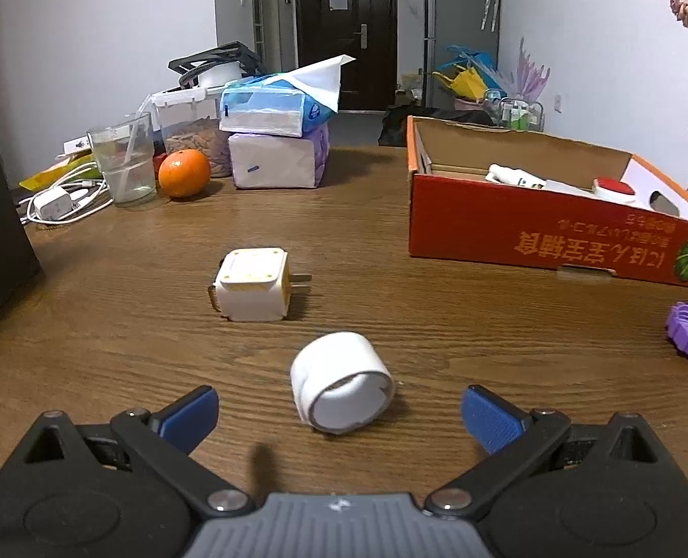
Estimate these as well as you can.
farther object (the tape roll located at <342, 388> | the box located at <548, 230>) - the box
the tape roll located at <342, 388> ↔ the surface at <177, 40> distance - 2856 mm
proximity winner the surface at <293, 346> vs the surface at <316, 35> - the surface at <293, 346>
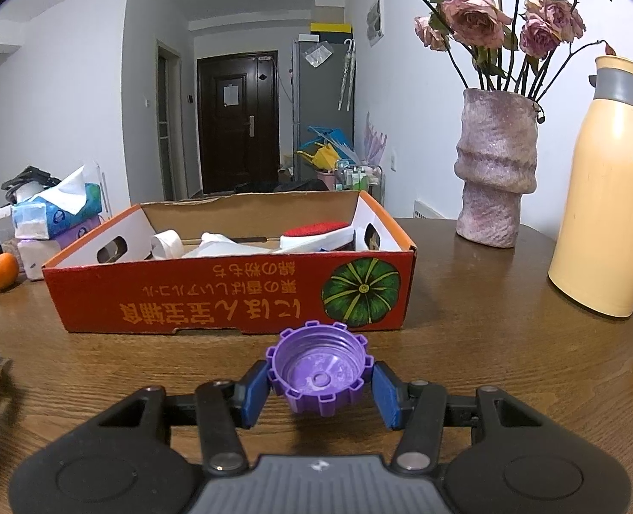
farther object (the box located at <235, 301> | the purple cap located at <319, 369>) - the box
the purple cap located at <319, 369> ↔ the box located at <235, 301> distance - 111 mm
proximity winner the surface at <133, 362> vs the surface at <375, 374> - the surface at <375, 374>
